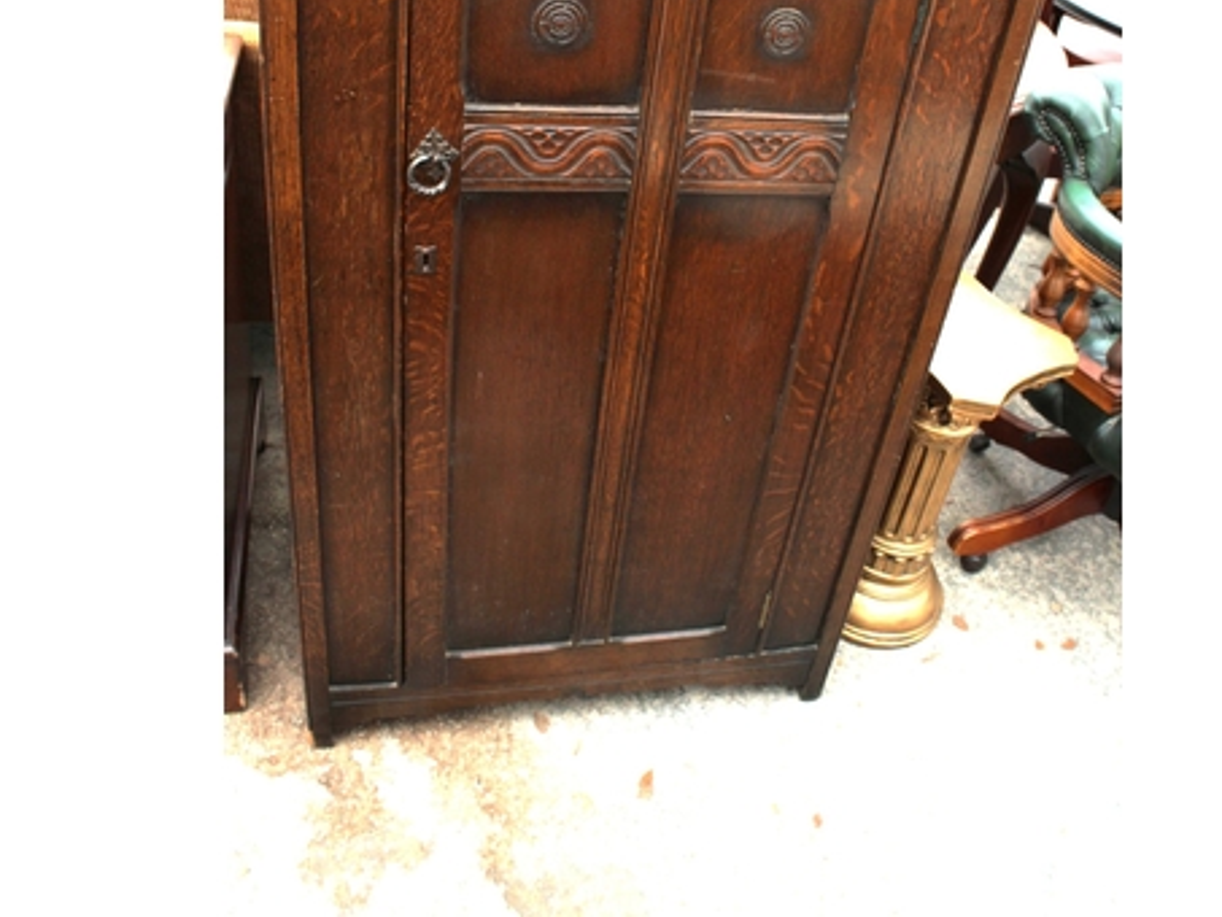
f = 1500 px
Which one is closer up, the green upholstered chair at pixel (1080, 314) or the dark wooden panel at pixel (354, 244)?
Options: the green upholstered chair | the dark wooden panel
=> the dark wooden panel
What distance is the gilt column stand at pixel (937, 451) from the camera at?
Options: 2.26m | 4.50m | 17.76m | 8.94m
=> 2.26m
